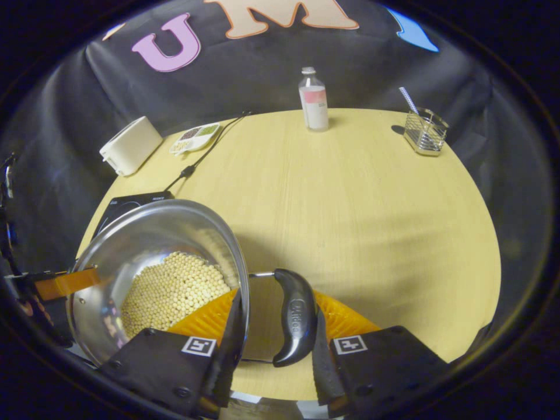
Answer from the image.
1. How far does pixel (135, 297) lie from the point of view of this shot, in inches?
6.9 inches
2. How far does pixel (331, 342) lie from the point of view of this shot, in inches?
2.5 inches
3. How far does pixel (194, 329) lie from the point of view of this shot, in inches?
2.8 inches
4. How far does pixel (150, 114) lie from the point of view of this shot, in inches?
22.6 inches
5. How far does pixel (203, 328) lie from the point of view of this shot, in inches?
2.9 inches
